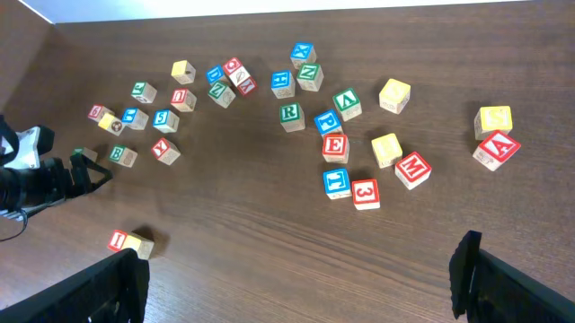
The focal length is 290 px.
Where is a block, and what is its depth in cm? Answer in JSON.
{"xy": [496, 148], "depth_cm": 32.6}
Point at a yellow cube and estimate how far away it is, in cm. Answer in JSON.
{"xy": [494, 118], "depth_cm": 33.9}
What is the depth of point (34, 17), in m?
0.829
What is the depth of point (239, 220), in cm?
43.2
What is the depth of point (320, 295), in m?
0.359
